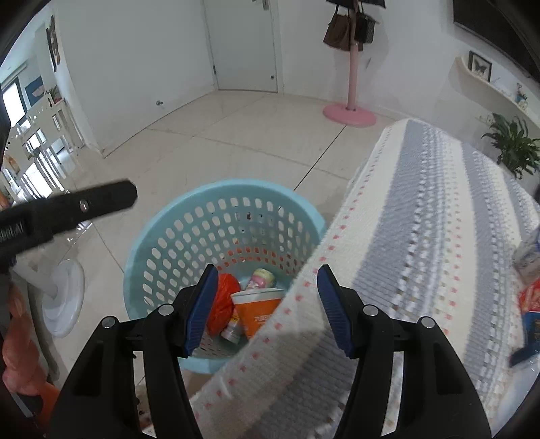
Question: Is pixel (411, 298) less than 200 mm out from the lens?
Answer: Yes

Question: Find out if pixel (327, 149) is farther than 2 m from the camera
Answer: No

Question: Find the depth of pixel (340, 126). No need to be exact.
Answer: 111 cm

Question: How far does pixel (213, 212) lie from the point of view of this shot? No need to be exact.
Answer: 35 cm

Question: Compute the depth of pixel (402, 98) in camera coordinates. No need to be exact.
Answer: 105 cm

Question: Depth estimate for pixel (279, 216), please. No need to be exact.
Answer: 33 cm

